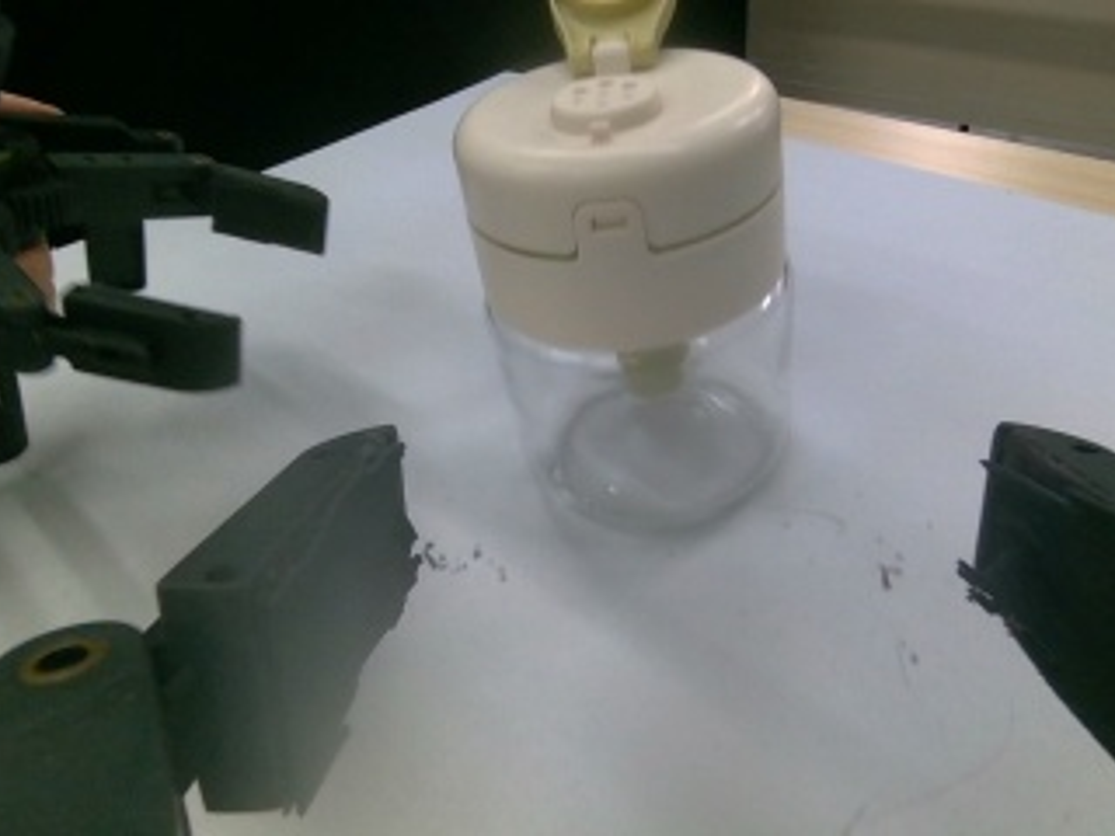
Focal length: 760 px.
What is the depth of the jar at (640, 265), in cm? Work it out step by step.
Real size ≈ 7.3 cm
Edges: (481, 274), (784, 258)
Apparent size = √((784 - 481)² + (274 - 258)²) = 303 px
Depth = focal length · real size / apparent size = 760 · 7.3 / 303 = 18.3 cm
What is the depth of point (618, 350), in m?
0.18
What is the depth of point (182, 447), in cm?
28.5
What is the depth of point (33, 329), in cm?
17.4
